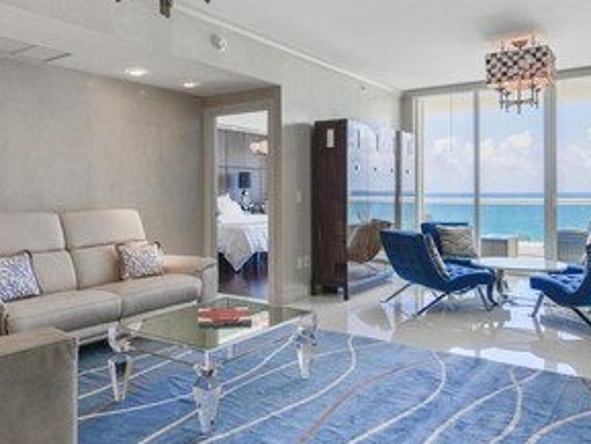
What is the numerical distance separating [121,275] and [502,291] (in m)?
3.75

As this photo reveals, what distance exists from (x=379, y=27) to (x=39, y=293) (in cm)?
383

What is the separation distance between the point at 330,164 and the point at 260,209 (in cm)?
406

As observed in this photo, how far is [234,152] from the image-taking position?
961cm

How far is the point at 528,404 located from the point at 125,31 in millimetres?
3569

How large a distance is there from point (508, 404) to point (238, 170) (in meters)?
7.20

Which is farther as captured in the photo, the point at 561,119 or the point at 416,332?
the point at 561,119

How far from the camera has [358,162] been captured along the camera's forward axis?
6.30m

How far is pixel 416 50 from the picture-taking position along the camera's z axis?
19.7ft

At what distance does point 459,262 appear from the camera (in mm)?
6047

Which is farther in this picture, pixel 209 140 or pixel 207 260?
pixel 209 140

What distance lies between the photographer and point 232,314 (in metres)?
3.45

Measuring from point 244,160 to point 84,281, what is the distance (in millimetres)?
5856

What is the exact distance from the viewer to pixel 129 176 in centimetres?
536

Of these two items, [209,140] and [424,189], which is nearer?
[209,140]

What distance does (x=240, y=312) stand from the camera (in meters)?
3.54

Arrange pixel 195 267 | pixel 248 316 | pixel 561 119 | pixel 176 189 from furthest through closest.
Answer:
pixel 561 119 → pixel 176 189 → pixel 195 267 → pixel 248 316

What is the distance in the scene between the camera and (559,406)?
3146mm

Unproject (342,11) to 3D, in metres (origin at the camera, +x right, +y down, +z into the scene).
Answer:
(0.38, -1.83, 4.61)

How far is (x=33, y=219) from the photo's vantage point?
13.9ft

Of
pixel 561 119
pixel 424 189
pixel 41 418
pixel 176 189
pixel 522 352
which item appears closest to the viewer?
pixel 41 418

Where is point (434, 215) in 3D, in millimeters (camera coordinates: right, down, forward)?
(2121, -122, 8652)

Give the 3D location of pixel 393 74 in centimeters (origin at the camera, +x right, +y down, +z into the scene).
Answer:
(127, -198, 722)
